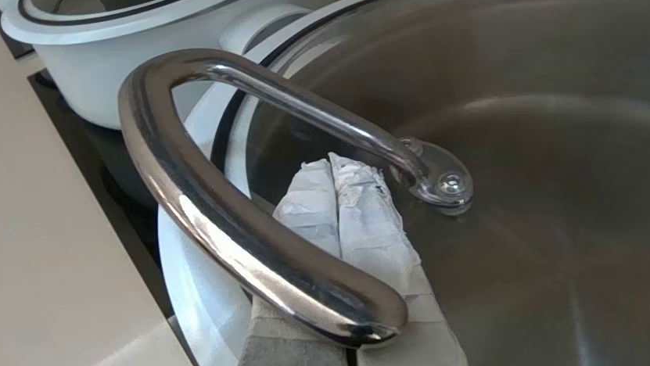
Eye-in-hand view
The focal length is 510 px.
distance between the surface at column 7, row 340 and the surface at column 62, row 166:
7.5 inches
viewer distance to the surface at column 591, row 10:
11.6 inches
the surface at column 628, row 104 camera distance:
11.7 inches
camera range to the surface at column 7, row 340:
12.8 inches
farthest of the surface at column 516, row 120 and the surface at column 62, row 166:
the surface at column 62, row 166
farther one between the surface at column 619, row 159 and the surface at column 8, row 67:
the surface at column 8, row 67
